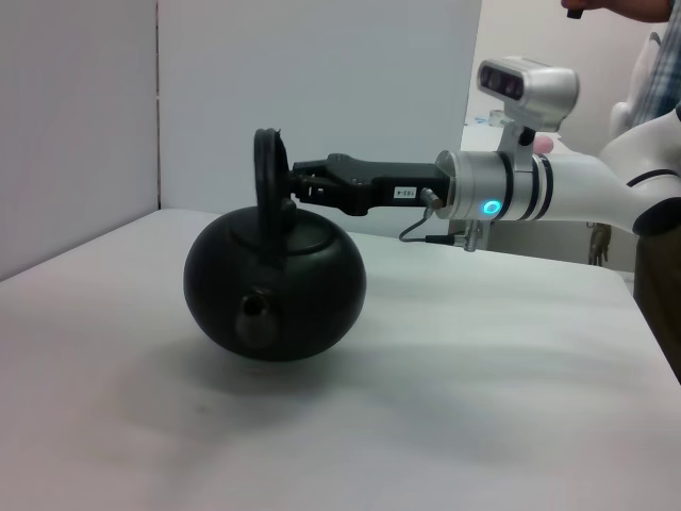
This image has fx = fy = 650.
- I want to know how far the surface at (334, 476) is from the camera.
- 15.0 in
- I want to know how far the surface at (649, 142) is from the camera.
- 19.8 in
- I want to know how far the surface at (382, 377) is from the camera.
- 19.5 in
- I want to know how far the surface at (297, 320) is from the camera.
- 16.8 in
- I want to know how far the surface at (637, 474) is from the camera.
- 15.9 in
